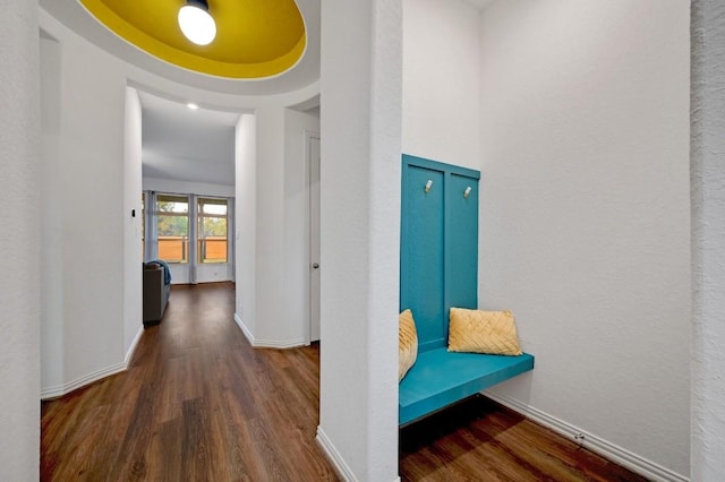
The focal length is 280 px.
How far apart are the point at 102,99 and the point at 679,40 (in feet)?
12.6

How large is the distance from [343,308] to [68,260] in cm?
228

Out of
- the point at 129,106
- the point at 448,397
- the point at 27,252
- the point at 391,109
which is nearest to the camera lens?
the point at 27,252

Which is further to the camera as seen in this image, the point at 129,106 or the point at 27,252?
the point at 129,106

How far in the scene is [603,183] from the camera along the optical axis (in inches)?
62.8

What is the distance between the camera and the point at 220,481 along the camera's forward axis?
136cm

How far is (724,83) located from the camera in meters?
0.49

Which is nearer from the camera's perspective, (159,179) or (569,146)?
(569,146)

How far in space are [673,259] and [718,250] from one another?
4.05 ft

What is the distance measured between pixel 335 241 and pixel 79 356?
7.80ft

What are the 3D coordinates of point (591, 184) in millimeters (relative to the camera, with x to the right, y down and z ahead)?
(1336, -327, 1638)

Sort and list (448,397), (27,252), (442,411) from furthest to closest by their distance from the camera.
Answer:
(442,411) → (448,397) → (27,252)

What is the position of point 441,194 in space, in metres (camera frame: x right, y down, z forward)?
(0.56, -0.33, 2.00)

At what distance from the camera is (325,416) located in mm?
1571

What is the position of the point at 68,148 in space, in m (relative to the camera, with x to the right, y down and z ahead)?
(-2.21, -0.69, 2.11)

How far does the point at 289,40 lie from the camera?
248 cm

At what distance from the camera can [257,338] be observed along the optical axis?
10.2ft

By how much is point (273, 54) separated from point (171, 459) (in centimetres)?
317

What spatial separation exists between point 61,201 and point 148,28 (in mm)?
1571

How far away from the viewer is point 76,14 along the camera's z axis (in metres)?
1.96

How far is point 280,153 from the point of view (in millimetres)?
3068

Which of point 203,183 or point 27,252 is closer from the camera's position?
point 27,252

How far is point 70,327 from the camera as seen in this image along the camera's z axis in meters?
2.14
